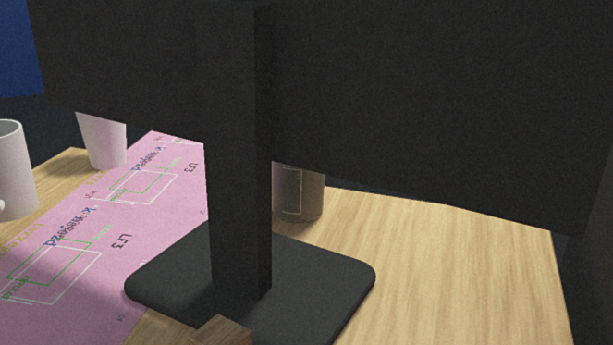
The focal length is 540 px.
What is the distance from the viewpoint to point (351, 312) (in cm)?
50.5

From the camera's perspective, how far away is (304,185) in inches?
25.12

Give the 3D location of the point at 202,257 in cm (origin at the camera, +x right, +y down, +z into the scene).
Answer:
(-11.2, 9.2, 57.3)

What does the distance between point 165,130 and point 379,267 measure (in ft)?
0.878

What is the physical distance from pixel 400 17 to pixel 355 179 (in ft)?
0.434

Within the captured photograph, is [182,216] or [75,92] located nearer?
[75,92]

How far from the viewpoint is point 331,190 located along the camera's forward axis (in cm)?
74.4

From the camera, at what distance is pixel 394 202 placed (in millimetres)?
720

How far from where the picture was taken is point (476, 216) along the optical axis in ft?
2.268

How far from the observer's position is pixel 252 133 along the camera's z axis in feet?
1.437

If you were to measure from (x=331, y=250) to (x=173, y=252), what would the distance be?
0.580 ft

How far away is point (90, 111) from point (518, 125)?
422 millimetres

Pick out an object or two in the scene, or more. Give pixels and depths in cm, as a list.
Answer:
- cup (103, 141): 75.7 cm
- mug (1, 167): 61.8 cm
- monitor (344, 97): 41.7 cm

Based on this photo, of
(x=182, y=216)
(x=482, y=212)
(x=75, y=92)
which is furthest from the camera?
(x=182, y=216)

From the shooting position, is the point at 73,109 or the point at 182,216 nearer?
the point at 73,109

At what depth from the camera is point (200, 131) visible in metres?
0.501

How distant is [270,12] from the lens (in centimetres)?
41.6

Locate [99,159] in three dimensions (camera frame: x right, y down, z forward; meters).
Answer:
(-0.302, -0.019, 0.772)
